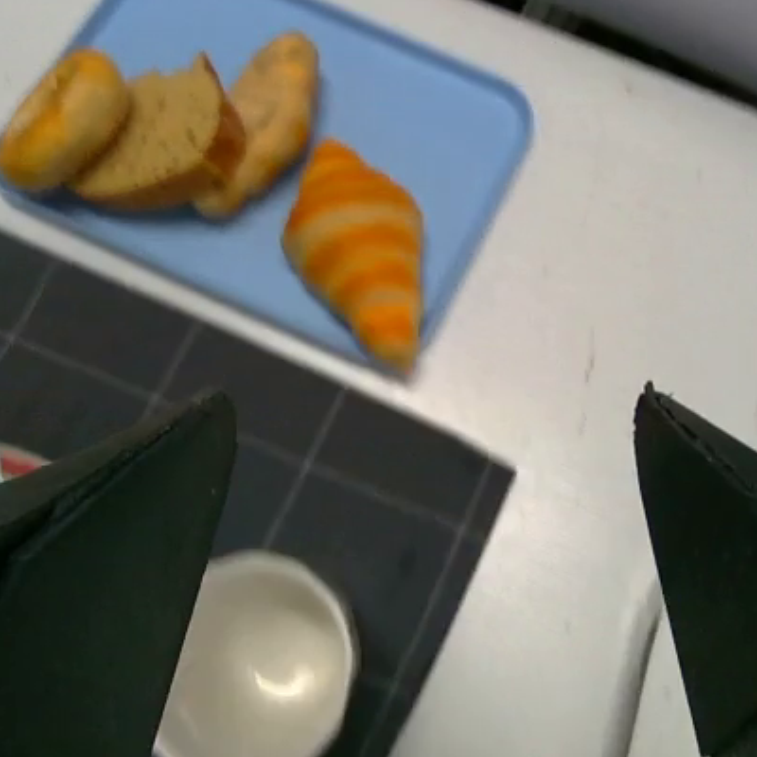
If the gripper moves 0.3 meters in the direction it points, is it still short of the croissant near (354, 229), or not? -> No.
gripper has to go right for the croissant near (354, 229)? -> No.
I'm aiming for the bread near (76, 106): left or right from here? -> left
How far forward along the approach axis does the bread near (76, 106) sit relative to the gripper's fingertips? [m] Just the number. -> 0.263
